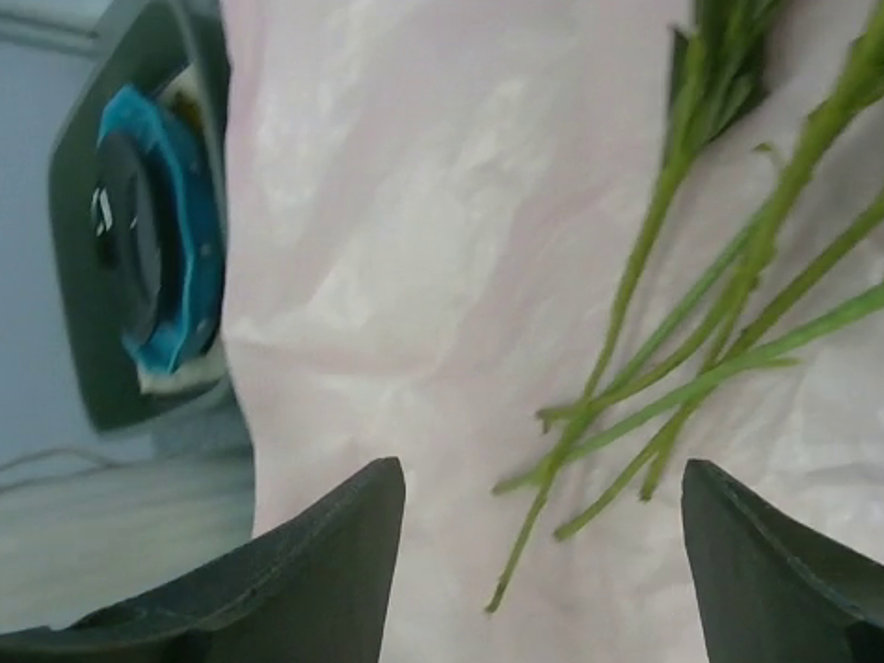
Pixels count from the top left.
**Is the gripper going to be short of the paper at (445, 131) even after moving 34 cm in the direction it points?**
no

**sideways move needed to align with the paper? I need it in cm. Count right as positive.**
-4.5

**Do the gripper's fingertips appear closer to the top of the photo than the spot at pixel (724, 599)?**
yes

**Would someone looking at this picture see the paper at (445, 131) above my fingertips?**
yes

